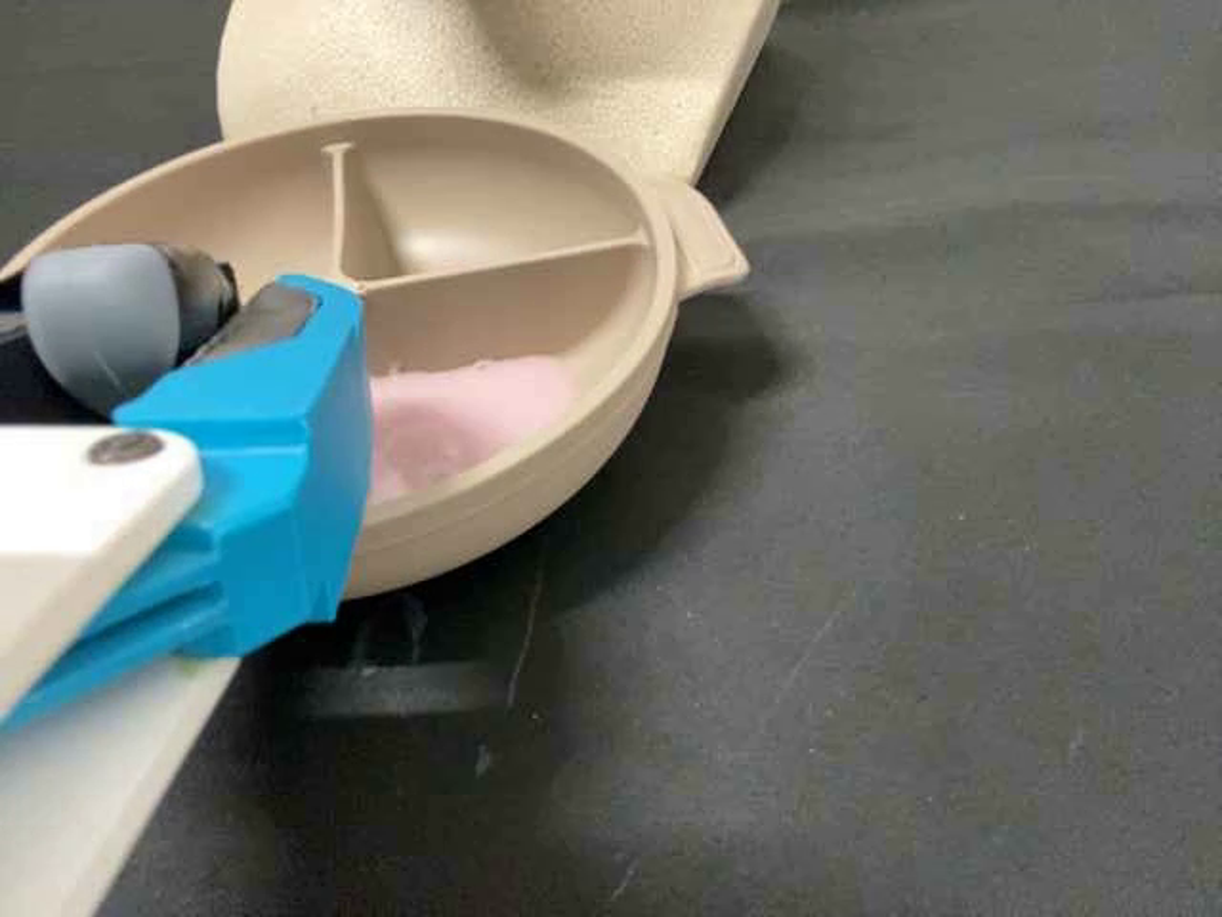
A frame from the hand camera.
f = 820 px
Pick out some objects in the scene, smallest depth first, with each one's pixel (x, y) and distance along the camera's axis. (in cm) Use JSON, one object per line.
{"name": "pink sponge", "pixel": [428, 426], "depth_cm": 21.5}
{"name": "beige divided bowl", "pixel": [464, 239], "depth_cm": 26.6}
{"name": "beige textured container", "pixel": [653, 85], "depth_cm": 27.6}

